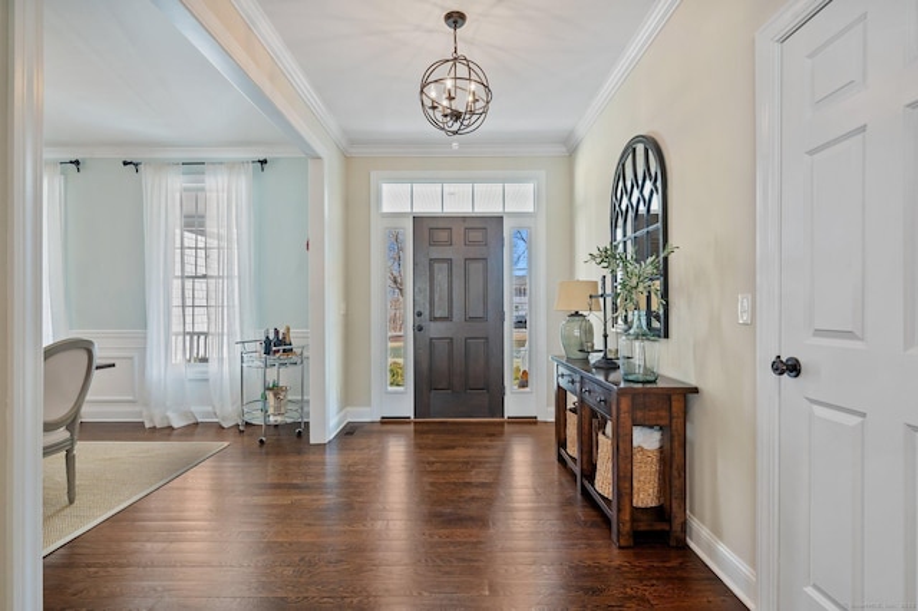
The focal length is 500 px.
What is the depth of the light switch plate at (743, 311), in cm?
199.6
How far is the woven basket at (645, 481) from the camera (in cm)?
241.8
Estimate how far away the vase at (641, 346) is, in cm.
252.1
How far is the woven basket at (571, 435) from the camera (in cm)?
347.5
